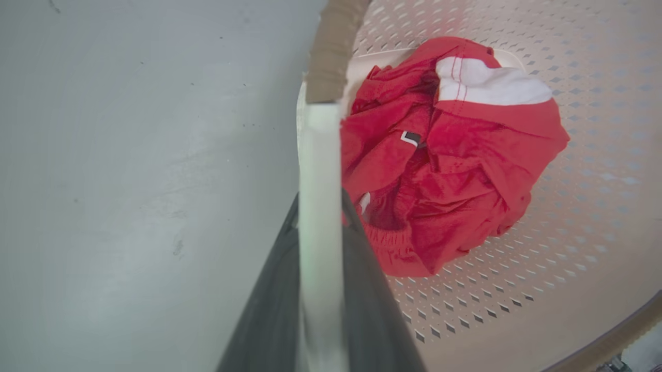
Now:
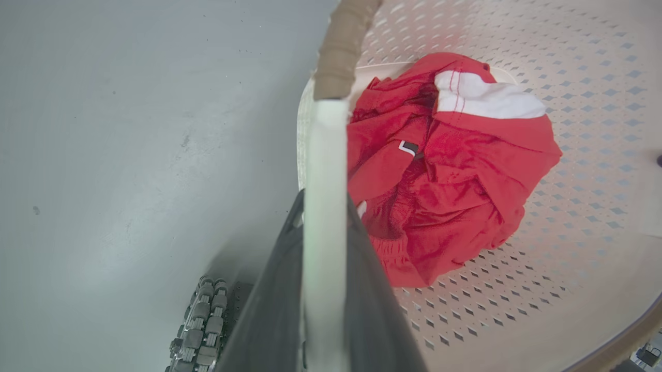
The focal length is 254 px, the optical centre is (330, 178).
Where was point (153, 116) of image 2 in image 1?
[129, 222]
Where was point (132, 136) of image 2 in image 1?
[106, 250]
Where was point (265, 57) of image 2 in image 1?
[276, 124]
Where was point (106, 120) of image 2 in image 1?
[68, 233]
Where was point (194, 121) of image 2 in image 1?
[185, 220]
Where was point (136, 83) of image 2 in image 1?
[100, 182]
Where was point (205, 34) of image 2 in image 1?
[188, 102]
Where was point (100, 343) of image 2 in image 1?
out of view
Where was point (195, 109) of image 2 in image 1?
[186, 206]
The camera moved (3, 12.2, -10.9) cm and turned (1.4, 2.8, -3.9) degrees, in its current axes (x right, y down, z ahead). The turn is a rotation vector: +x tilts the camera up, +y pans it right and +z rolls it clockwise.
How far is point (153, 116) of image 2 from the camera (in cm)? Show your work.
Match in image 1: (129, 222)
Lens distortion: small
With the camera's turn undone = (129, 222) rotated by (-1.4, -2.8, 3.9) degrees = (104, 216)
Parallax in y = 216 - 116 = 100 px
Pixels from centre = 216 - 178 = 38 px
Depth = (focal length · move down - pixels from centre · move ahead) / parallax = (254 · 12.2 - 38 · (-10.9)) / 100 = (3098.8 - (-414.2)) / 100 = 3513 / 100 = 35.1 cm
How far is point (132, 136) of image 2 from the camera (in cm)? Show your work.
Match in image 1: (106, 250)
Lens distortion: too large to triangulate
Depth by eye ≈ 34.5 cm
